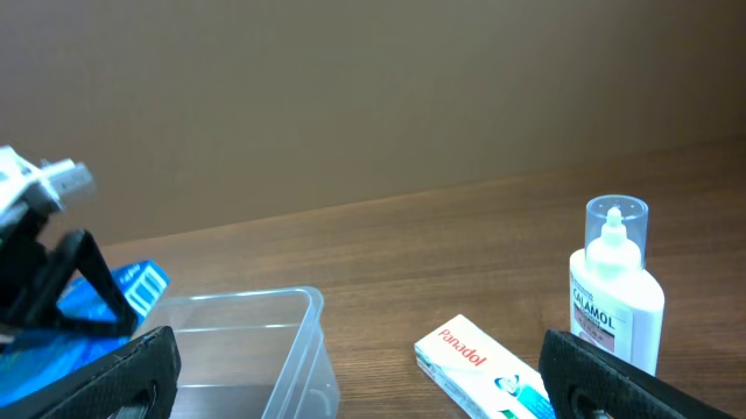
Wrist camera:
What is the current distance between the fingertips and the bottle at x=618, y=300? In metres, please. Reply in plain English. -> Roughly 0.183 meters.
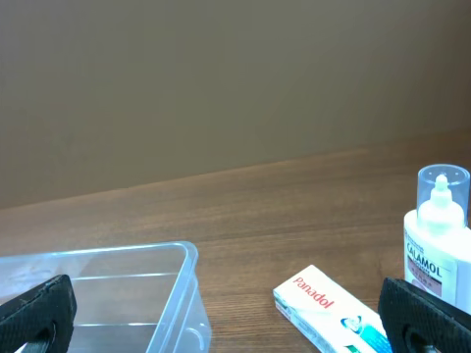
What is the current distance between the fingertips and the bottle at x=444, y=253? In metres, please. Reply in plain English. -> Roughly 0.184 meters.
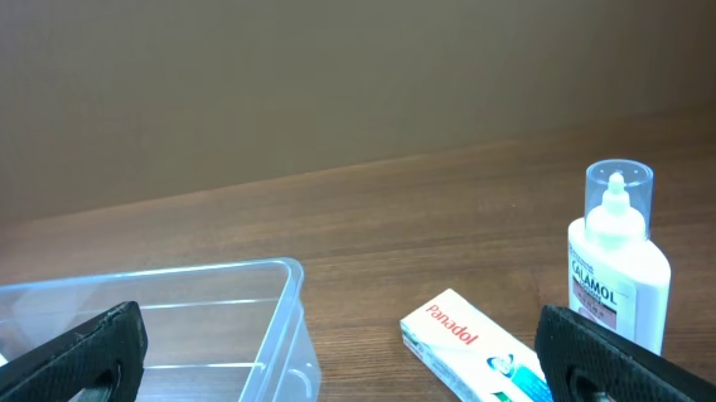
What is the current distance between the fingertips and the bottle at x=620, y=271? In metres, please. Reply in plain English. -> Roughly 0.184 meters.
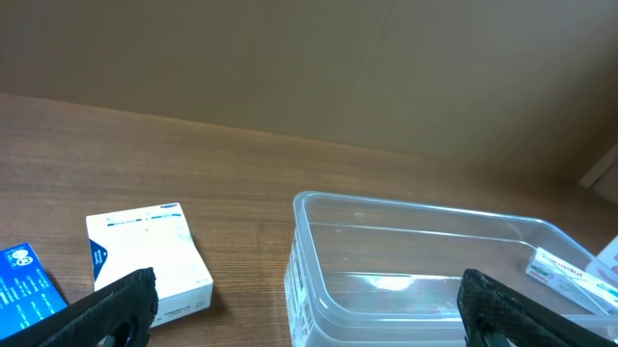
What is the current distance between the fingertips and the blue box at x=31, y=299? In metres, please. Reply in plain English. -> Roughly 0.223 meters.
